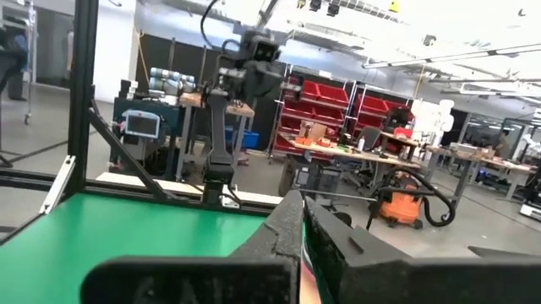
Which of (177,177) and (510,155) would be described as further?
(510,155)

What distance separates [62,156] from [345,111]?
3.533 metres

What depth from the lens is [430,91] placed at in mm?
5103

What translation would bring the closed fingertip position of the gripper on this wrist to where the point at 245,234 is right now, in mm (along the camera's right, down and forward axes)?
(-75, 183, 572)

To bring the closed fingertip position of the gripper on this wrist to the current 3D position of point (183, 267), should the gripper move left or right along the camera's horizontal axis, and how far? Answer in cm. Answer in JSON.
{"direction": "left", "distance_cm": 2.2}

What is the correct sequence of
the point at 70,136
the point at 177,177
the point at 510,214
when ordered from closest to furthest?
the point at 70,136 → the point at 177,177 → the point at 510,214

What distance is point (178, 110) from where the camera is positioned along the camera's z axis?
102.18 inches

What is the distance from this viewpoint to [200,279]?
0.119ft

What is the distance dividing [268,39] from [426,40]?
15.911 feet

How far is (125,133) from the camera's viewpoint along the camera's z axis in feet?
8.132

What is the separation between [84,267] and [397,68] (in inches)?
217.21

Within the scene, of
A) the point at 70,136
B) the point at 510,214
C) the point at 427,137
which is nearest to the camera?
the point at 70,136

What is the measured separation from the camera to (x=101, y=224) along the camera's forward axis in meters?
0.591

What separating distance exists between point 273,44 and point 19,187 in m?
0.710

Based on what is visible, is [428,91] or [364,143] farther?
[428,91]

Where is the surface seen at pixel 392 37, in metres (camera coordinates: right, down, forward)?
(1.944, -1.861, 4.366)

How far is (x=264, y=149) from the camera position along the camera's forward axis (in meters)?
3.974

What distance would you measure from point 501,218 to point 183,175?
468.9 centimetres

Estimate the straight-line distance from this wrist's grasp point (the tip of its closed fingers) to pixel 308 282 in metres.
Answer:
0.442

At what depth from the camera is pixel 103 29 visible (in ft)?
13.113

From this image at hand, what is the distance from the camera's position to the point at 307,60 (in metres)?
4.893

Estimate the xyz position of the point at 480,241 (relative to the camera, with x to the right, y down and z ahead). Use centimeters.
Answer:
(240.1, 100.9, 311.2)

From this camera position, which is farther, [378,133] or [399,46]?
[399,46]

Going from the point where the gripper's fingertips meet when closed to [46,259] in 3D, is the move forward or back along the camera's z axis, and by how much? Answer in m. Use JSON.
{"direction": "forward", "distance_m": 0.353}

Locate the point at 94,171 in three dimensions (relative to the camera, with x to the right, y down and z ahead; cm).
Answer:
(-169.6, 17.7, 259.8)

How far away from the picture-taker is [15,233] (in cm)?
51.1

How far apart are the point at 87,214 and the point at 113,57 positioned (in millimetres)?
4251
